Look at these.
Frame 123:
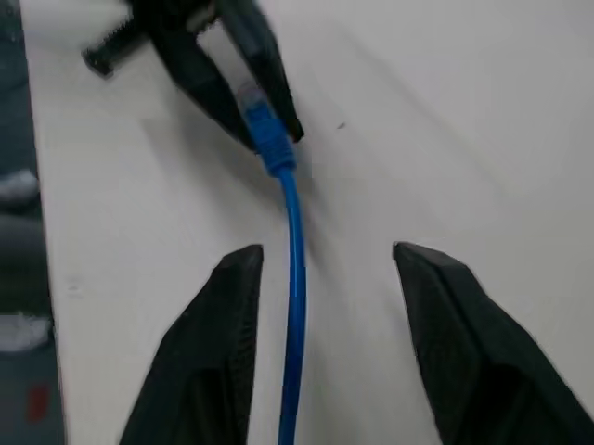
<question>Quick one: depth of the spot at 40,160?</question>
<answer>21.2 centimeters</answer>
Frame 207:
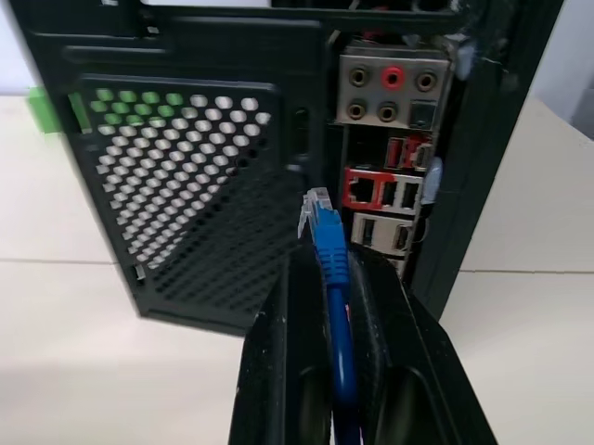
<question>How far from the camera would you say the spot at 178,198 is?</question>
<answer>18.4 centimeters</answer>
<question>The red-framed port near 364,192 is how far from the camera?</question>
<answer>16.3 centimeters</answer>
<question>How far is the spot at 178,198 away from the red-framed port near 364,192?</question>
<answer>9.1 centimeters</answer>
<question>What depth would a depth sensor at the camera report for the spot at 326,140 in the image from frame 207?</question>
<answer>15.0 centimeters</answer>
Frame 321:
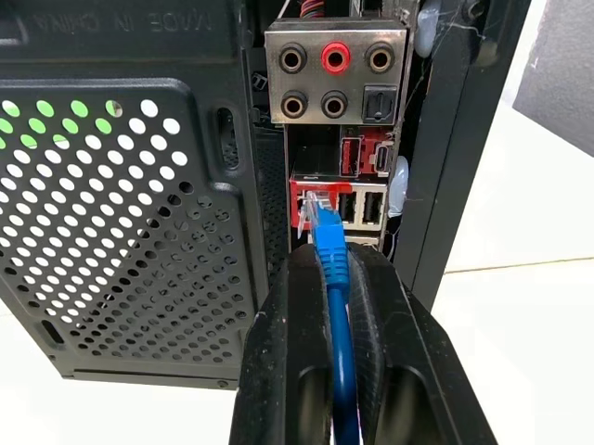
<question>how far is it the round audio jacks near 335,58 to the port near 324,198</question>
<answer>4.6 centimeters</answer>
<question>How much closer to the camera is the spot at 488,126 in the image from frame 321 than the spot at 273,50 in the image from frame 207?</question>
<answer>2.8 centimeters</answer>
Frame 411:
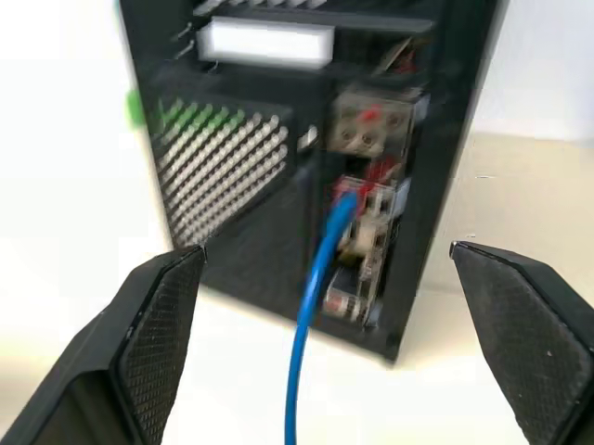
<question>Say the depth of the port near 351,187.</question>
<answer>19.7 centimeters</answer>
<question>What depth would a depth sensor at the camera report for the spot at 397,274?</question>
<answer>21.7 centimeters</answer>
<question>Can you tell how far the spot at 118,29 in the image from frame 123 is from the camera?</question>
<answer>17.6 centimeters</answer>
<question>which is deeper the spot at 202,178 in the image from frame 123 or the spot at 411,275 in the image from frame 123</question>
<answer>the spot at 202,178 in the image from frame 123</answer>
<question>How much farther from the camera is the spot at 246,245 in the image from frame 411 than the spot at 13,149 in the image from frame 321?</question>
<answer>13.5 centimeters</answer>
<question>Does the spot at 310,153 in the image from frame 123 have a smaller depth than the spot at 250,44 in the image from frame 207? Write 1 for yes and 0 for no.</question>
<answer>0</answer>
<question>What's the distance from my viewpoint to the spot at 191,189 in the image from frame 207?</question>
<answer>17.8 centimeters</answer>
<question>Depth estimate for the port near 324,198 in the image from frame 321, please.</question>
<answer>13.0 centimeters</answer>
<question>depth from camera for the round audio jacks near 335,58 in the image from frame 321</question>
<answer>10.3 centimeters</answer>
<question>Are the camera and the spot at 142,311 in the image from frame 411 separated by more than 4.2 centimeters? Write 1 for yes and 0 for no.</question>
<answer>1</answer>
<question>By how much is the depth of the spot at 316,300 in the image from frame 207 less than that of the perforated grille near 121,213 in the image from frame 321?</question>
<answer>6.4 centimeters</answer>
